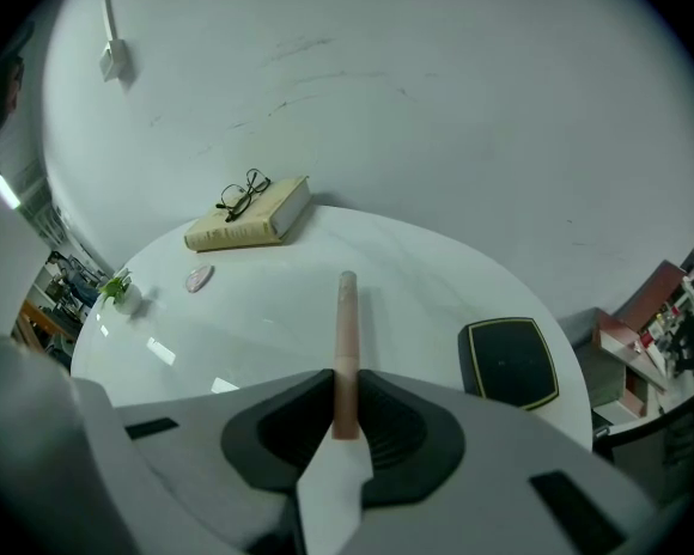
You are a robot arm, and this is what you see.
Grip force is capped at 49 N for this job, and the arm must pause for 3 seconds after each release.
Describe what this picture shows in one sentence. A gripper holds a slim pinkish stick over a round white table that has a thick book with glasses on it, a small potted plant, a small pink oval item and a dark box with a gold-coloured border.
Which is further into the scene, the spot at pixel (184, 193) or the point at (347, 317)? the spot at pixel (184, 193)
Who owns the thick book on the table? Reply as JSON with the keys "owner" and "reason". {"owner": null, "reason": "I can't tell who owns the book from a photo."}
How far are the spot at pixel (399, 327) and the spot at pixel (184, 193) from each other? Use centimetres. 65.6 cm
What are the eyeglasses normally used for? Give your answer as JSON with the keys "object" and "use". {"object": "eyeglasses", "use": "helping a person see more clearly"}
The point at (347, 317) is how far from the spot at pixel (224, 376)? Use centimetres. 13.1 cm
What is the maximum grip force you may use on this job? The maximum grip force is 49 N.
